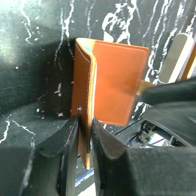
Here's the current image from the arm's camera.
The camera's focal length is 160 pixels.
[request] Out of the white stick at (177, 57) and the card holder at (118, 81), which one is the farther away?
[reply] I think the white stick.
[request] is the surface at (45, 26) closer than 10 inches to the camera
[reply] yes
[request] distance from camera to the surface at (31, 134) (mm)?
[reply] 174 millimetres from the camera.
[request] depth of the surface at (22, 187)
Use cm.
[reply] Maybe 3.1 centimetres.
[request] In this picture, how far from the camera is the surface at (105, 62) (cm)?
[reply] Approximately 18.0 centimetres.
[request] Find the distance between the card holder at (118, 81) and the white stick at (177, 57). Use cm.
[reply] About 21.2 centimetres apart.
